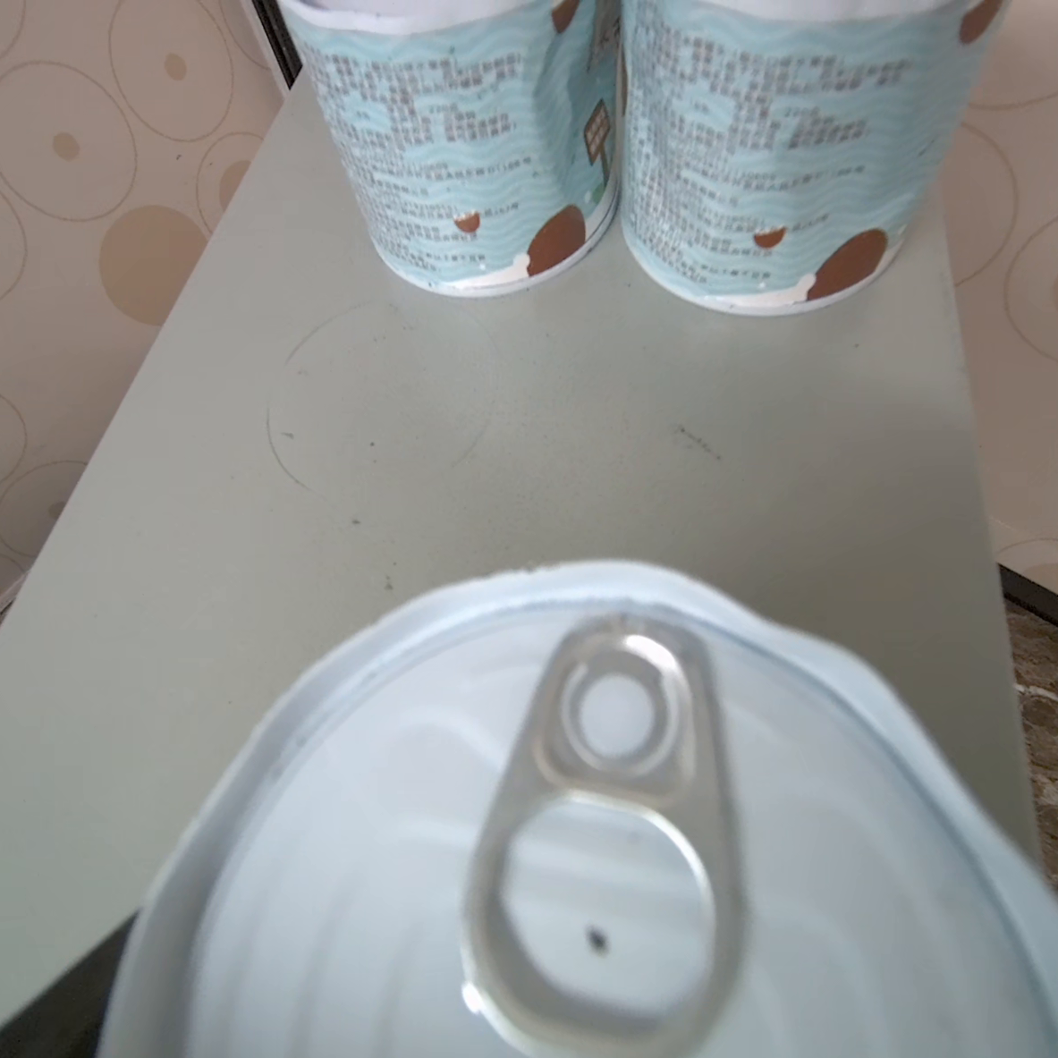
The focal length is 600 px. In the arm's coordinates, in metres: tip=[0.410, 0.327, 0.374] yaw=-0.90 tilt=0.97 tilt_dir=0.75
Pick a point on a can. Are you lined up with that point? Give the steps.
Can: at (466, 95)
Going straight down, the gripper lands at: (541, 875)
Offset right in the image ≈ -0.009 m
Offset up in the image ≈ 0.130 m
Image right, in the arm's axes = (cos(yaw), sin(yaw)) = (cos(-0.90), sin(-0.90)) = (0.622, -0.783)
Image up, in the arm's axes = (-sin(yaw), cos(yaw)) = (0.783, 0.622)
Move = offset right × image right + offset up × image up = -0.009 × (0.622, -0.783) + 0.130 × (0.783, 0.622) = (0.096, 0.088) m
New position = tip + move = (0.410, 0.327) + (0.096, 0.088) = (0.506, 0.415) m
Distance to move = √(0.096² + 0.088²) = 0.130 m
Lined up (within 0.02 m)? 0.130 ≥ 0.02, so no
